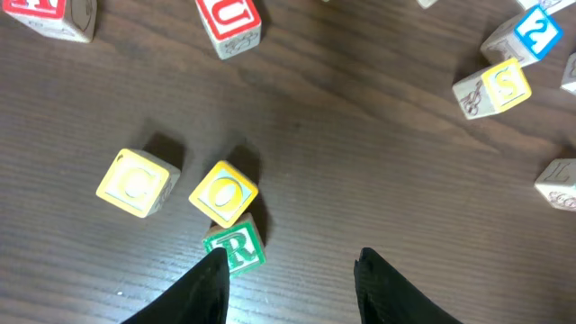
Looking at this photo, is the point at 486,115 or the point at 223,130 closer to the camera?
the point at 223,130

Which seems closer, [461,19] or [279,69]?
[279,69]

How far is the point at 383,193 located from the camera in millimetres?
216

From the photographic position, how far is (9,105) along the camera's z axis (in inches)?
7.13

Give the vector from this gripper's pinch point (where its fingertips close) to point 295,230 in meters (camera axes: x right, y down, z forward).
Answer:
(0.005, 0.014, 0.111)

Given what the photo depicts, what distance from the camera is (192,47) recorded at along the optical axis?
197mm

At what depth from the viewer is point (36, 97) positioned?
0.601 ft

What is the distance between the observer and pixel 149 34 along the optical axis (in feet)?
0.64

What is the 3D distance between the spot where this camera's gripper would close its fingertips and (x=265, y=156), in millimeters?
116

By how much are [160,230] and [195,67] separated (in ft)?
0.37

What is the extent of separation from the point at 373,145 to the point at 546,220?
161 millimetres

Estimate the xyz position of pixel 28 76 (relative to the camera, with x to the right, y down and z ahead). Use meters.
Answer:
(-0.165, -0.055, 0.183)

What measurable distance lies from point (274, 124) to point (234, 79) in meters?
0.04

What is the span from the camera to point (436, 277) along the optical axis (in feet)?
0.73

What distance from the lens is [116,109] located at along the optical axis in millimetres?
190

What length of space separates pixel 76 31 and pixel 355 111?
0.18m

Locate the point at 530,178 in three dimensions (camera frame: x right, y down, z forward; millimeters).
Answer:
(195, 13, 235)

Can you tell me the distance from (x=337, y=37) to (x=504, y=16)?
0.14m

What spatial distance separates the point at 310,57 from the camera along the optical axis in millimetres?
209

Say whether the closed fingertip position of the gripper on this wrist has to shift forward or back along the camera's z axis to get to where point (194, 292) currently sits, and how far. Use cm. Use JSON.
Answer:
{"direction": "back", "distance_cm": 3.0}

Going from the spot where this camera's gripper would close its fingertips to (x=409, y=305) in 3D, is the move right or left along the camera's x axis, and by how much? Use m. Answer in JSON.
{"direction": "right", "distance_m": 0.025}

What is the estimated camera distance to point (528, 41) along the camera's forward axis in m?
0.20

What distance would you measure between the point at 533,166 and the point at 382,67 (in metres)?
0.15

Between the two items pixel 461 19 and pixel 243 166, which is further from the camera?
pixel 461 19

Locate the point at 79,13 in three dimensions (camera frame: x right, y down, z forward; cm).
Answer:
(-12.5, -8.9, 17.2)
